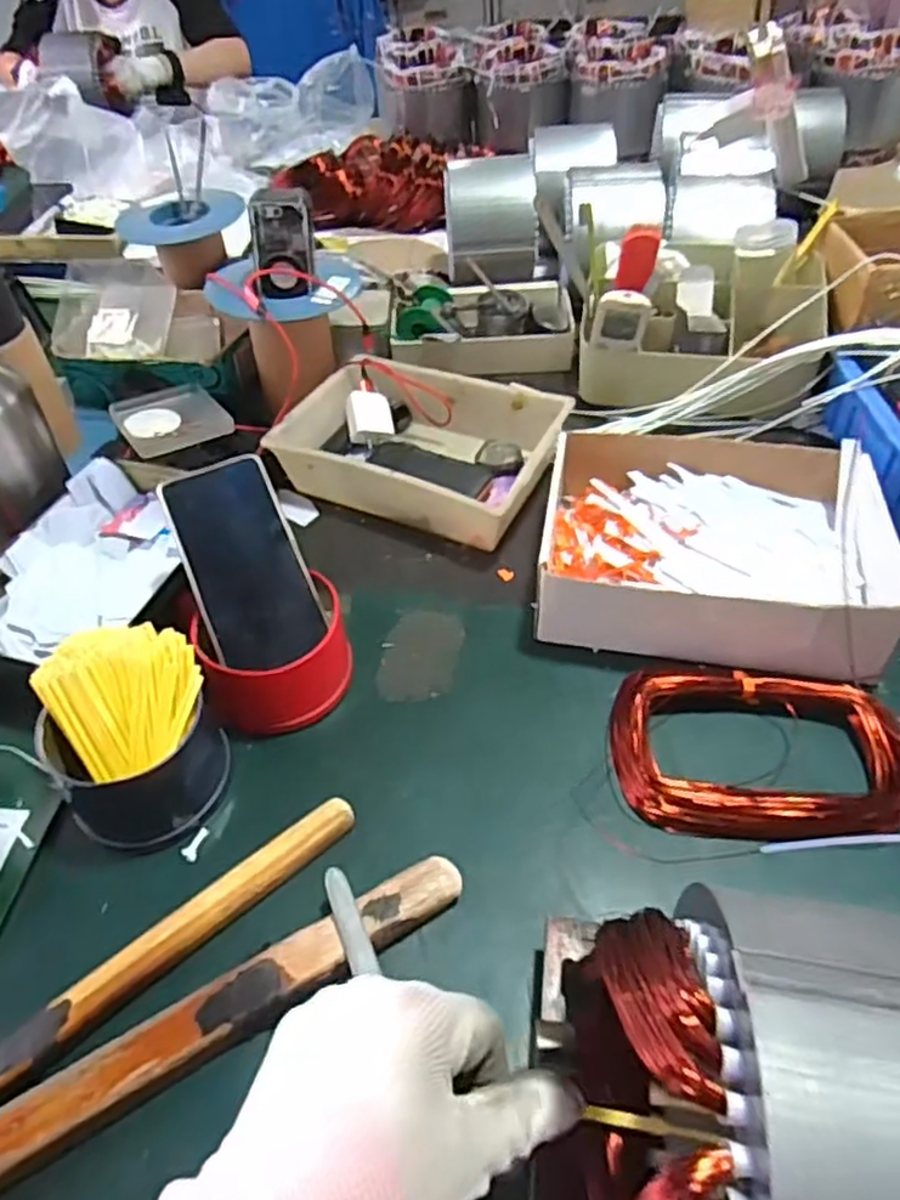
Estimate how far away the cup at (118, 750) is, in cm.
47.5
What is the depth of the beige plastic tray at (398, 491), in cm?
71.0
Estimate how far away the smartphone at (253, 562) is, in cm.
52.9
